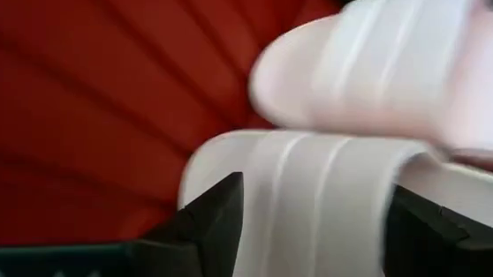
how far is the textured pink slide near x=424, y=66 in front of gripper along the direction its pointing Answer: 3.2 cm
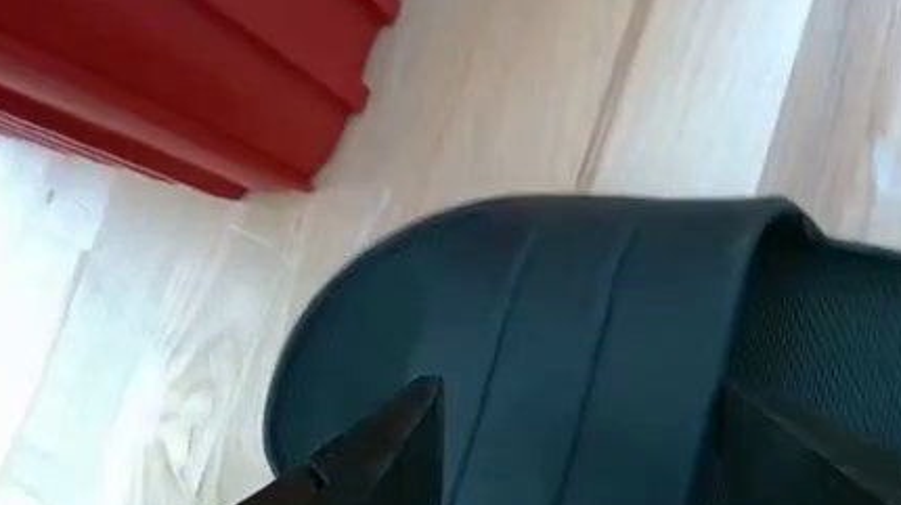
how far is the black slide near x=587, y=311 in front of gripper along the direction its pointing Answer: 2.1 cm
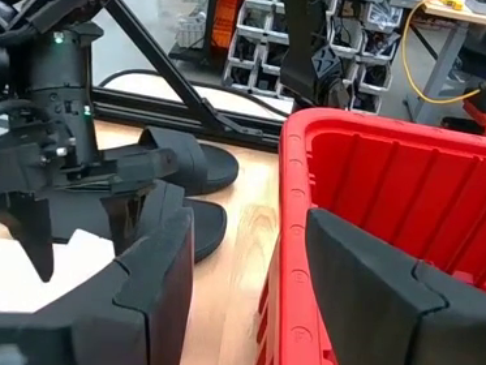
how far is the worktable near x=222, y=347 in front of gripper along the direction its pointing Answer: 20.4 cm
